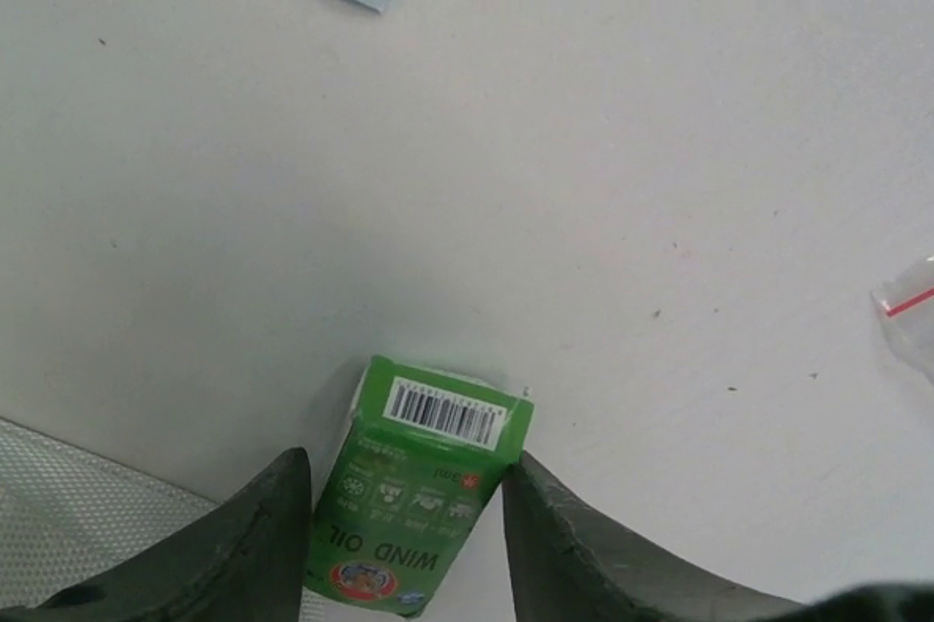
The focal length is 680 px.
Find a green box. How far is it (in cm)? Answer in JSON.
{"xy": [423, 482], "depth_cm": 13.6}
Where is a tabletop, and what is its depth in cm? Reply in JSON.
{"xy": [373, 190], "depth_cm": 11.8}
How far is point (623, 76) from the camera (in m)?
0.106
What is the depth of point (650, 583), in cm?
7.7
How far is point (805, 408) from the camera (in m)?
0.143
